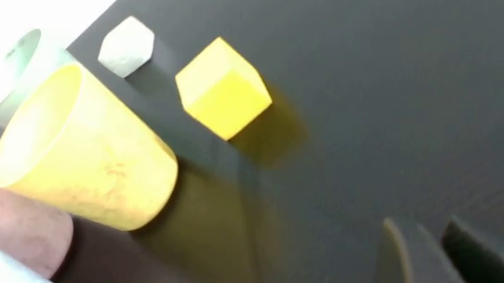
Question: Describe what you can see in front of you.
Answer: A dark, flat surface holds a yellow cup lying on its side, with a yellow block and a smaller white block nearby. Parts of a pale greenish object and a pinkish one show at the left edge. A blurry dark shape, probably part of my gripper, is at the bottom right.

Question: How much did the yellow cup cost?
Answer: I can't tell the cup's price from a photo.

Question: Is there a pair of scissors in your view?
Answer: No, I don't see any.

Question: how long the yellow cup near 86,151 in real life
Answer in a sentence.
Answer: The longest side of the yellow cup near 86,151 is approximately 103 mm.

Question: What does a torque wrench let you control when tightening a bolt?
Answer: How much torque is applied.

